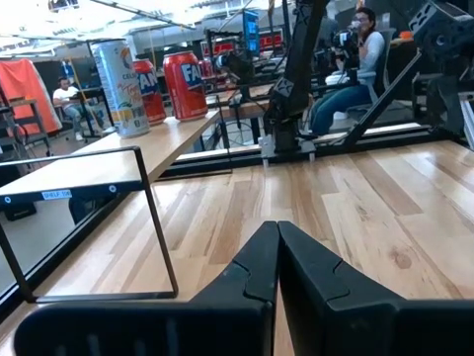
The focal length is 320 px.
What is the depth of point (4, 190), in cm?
36.0
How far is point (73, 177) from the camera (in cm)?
36.5
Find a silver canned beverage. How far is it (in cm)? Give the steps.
Pixel: (111, 50)
Edges: (105, 92), (137, 83)
Span in pixels = sqrt((137 - 105)^2 + (92 - 83)^2) = 33 px
Physical span: about 5.3 cm
Depth = focal length * physical span / span in pixels = 320 * 5.3 / 33 = 51.4 cm
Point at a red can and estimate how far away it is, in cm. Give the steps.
Pixel: (183, 75)
Edges: (169, 90), (202, 82)
Span in pixels = sqrt((202 - 169)^2 + (90 - 82)^2) = 34 px
Physical span: about 6.4 cm
Depth = focal length * physical span / span in pixels = 320 * 6.4 / 34 = 60.2 cm
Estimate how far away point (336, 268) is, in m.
0.070
